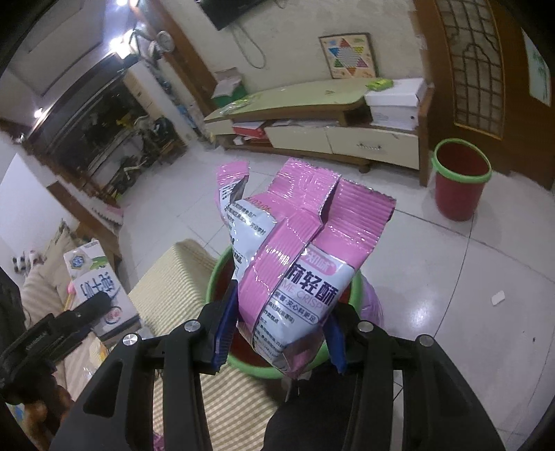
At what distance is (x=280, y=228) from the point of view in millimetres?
99

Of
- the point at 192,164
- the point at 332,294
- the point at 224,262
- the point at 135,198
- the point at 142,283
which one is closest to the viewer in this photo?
the point at 332,294

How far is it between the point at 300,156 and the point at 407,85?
0.814 m

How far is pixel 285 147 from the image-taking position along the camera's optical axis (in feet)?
4.266

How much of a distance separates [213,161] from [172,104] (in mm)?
1493

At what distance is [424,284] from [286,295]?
729mm

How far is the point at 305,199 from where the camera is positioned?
0.334ft

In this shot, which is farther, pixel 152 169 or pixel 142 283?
pixel 152 169

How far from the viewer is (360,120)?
0.851 m

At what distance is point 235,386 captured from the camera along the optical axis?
24.6cm

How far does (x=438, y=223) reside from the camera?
686mm

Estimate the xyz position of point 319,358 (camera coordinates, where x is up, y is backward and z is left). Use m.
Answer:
(-0.139, -0.208, -0.046)

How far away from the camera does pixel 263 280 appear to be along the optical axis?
0.307 ft

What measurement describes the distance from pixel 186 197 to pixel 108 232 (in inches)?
49.85

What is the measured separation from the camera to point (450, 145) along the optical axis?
57.7cm

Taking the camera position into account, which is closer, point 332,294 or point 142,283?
point 332,294

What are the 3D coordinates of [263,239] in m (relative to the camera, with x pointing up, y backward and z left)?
(-0.002, -0.100, 0.007)

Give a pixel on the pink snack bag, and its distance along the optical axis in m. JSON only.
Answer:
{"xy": [295, 257], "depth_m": 0.092}
